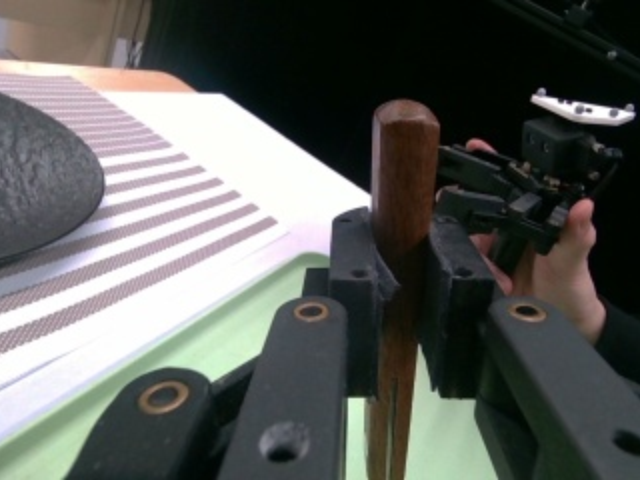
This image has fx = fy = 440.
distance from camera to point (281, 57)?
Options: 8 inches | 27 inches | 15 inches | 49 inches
49 inches
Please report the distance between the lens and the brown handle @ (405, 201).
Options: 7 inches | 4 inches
4 inches
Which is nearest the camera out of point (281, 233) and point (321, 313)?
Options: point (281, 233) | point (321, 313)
point (321, 313)
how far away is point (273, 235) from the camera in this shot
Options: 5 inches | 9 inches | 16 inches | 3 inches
16 inches
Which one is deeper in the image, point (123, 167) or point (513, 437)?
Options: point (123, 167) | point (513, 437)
point (123, 167)
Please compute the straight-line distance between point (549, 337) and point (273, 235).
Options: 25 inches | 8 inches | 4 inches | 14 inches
14 inches
